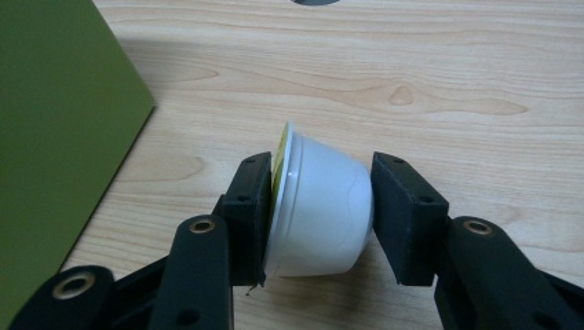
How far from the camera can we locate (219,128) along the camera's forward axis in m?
0.155

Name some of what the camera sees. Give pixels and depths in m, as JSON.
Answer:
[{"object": "green lid", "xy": [55, 138], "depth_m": 0.110}, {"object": "small white capsule cup", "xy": [324, 215], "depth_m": 0.078}]

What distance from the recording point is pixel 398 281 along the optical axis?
0.077m

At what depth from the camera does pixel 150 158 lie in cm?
14.8

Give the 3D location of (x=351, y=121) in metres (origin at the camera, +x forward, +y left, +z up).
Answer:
(0.149, -0.030, 0.021)

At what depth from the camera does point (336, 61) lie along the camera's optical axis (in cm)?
17.5

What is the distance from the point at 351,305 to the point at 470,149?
0.087 m

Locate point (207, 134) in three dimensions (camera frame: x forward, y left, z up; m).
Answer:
(0.153, 0.043, 0.016)

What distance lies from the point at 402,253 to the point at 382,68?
12.4 cm

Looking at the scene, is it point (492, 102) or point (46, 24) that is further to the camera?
point (492, 102)

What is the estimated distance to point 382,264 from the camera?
0.363 feet

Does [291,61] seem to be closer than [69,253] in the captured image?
No

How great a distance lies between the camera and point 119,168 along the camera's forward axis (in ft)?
0.479

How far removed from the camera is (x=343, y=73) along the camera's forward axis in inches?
6.66

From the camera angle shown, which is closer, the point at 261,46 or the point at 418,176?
the point at 418,176

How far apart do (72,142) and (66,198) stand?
0.073 feet

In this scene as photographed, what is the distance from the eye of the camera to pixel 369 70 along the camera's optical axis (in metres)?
0.168

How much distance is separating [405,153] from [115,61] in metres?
0.137
